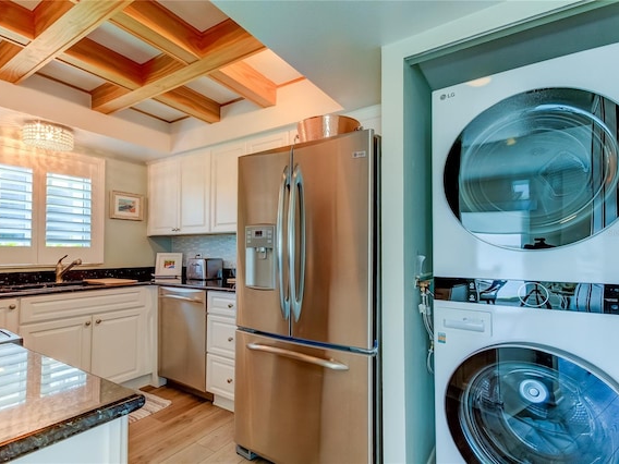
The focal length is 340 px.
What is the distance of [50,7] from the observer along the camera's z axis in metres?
1.72

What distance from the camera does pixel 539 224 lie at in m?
1.25

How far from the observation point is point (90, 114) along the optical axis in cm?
273

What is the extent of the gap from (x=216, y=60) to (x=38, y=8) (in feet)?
3.10

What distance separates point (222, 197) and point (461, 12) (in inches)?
86.3

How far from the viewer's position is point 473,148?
139 centimetres

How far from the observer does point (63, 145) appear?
250 cm

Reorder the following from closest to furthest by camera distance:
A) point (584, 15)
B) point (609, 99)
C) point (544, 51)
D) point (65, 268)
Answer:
point (609, 99), point (584, 15), point (544, 51), point (65, 268)

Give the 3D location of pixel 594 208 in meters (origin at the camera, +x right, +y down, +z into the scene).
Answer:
(0.94, -0.08, 1.16)

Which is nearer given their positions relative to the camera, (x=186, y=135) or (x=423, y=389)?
(x=423, y=389)

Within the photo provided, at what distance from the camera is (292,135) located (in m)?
2.67

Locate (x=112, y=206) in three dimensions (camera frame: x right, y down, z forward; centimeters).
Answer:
(-196, -26, 331)

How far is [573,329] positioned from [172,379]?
110 inches

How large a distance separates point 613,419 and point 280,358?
1.29 meters

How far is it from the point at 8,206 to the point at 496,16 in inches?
134

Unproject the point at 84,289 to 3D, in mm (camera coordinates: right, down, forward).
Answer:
(-1698, 431, 2498)

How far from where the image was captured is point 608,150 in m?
1.14

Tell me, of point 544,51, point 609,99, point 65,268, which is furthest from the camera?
point 65,268

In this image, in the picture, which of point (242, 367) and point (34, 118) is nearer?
point (242, 367)

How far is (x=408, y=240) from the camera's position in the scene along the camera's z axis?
1.59m

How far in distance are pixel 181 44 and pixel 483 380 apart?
7.22 feet

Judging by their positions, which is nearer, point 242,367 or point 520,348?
point 520,348

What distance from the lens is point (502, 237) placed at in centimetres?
131
